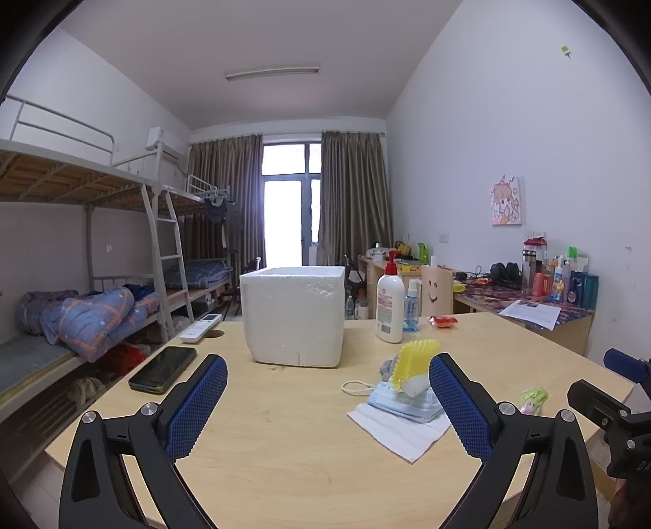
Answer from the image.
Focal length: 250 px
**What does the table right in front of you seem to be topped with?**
The tabletop seems to be made of light wood or a wood-look laminate.

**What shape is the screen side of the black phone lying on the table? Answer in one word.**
Rectangular

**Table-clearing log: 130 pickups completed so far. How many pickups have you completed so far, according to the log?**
I have completed 130 pickups so far.

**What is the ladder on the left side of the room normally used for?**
Climbing to the top bunk

**Say the depth of the red packet at x=443, y=321. (in centimeters) A rough figure will do. Leave out the unit.**
59

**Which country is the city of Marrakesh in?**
Marrakesh is in Morocco.

